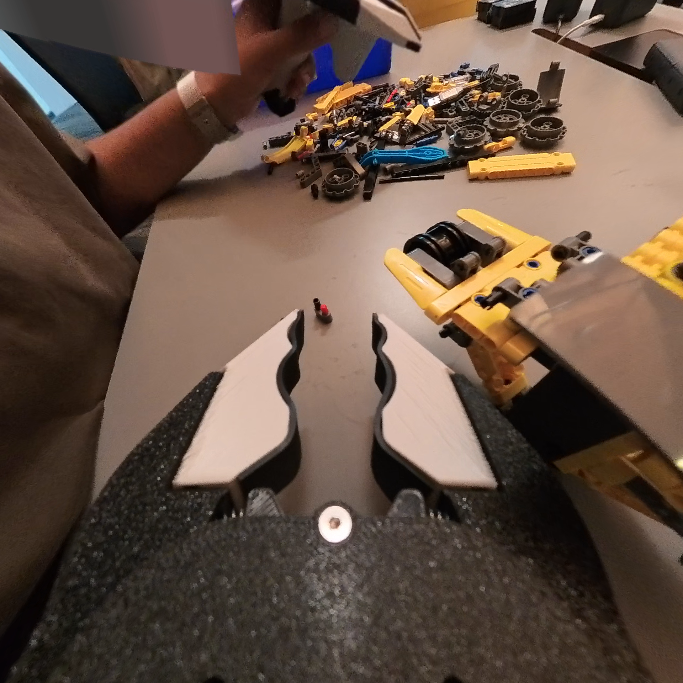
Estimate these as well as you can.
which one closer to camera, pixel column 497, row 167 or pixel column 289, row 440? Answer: Pixel column 289, row 440
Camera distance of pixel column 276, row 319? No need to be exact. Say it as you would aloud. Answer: Nine inches
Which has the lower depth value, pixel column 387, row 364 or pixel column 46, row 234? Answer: Pixel column 387, row 364
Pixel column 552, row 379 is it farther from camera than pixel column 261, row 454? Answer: Yes
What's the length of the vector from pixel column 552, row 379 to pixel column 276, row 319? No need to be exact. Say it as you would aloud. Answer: Seven inches
